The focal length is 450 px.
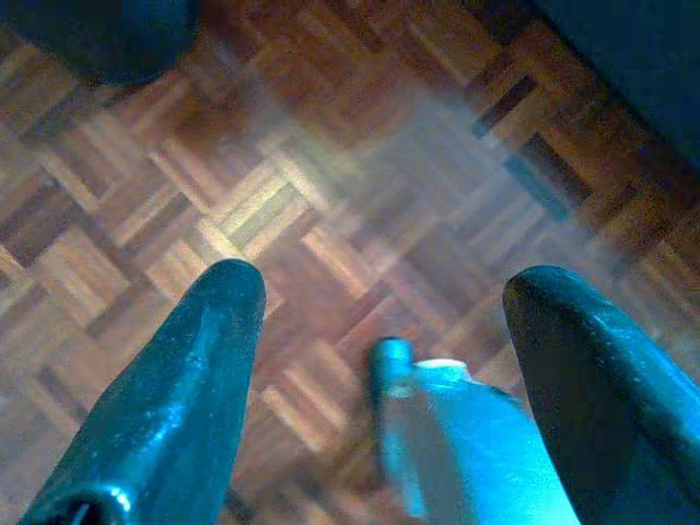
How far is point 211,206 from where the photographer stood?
2.240 ft

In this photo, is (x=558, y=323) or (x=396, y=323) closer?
(x=558, y=323)

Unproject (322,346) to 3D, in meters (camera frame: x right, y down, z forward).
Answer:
(-0.043, 0.127, 0.665)

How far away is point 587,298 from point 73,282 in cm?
77.5

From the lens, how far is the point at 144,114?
2.265 ft

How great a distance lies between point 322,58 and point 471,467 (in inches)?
25.28

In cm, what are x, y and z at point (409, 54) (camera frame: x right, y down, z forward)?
(9.1, -32.0, 67.1)

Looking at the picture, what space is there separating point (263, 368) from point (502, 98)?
55.0 centimetres

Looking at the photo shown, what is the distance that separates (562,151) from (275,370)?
1.806ft

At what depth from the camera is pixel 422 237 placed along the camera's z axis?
2.181 feet

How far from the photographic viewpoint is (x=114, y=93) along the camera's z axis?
0.692 meters

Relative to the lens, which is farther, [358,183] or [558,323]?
[358,183]

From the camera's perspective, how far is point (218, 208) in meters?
0.682

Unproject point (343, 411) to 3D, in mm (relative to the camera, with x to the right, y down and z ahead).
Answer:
(-10, 225, 661)

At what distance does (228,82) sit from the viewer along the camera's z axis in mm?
685

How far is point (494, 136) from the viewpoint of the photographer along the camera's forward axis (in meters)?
0.664

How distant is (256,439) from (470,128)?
0.576 metres

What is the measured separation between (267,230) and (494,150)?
366 mm

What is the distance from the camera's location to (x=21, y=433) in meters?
0.683

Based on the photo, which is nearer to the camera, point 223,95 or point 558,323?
point 558,323

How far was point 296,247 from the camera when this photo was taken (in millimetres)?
669
